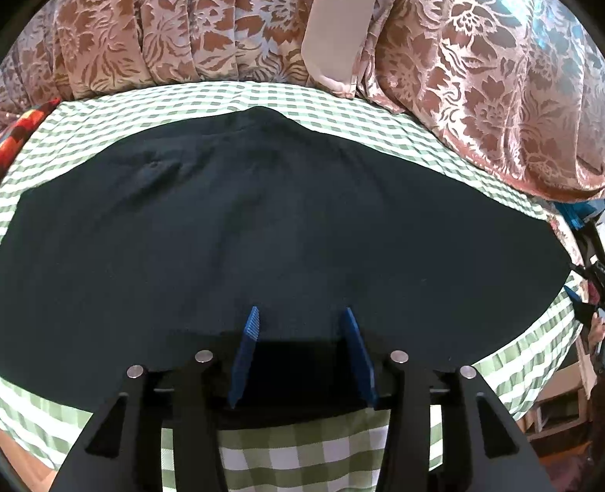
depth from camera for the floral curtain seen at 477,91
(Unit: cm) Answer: 30.4cm
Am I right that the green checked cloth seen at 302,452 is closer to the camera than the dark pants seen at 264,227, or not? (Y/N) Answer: Y
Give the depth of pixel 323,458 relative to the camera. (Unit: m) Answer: 0.090m
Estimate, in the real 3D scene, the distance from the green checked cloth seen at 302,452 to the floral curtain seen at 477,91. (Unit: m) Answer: 0.585m
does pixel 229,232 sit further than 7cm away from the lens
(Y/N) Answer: Y
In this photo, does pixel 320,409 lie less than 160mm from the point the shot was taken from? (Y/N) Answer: Y
